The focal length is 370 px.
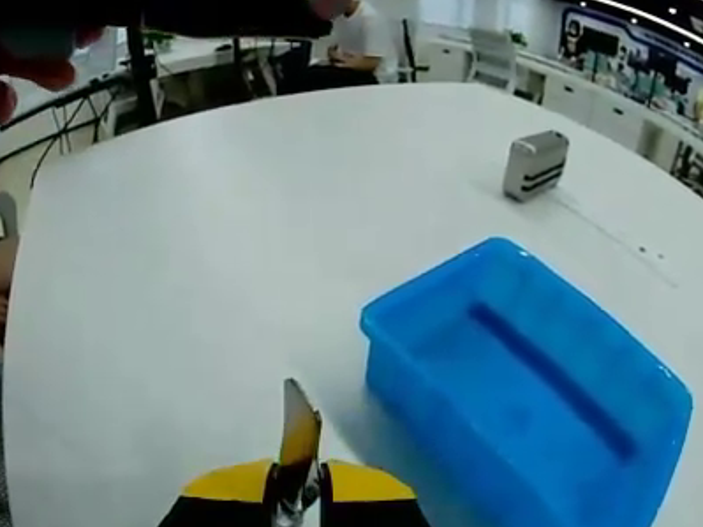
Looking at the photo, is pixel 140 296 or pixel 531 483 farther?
pixel 140 296

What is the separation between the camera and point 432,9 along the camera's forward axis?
378.2 centimetres

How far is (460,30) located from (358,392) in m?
5.24

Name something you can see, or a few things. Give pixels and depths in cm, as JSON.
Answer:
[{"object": "small grey box", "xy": [538, 166], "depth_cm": 36.9}]

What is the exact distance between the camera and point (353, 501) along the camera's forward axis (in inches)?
3.01

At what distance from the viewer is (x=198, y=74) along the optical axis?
2.16 m

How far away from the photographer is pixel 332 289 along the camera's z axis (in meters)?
0.26

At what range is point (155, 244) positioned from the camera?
0.29 metres

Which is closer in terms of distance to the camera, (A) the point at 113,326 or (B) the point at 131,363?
(B) the point at 131,363

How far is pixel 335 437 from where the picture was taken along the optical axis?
17.5 centimetres

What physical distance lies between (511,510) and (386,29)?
2.23m

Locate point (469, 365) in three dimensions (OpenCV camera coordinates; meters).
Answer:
(0.073, 0.061, 0.214)

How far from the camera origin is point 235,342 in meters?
0.22

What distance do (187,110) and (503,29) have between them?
4.58m

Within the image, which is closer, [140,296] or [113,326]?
[113,326]

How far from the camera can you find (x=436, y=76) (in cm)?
282.5

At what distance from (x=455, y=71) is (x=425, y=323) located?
2998mm

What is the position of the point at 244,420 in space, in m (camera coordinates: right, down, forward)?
(-0.055, 0.083, 0.177)
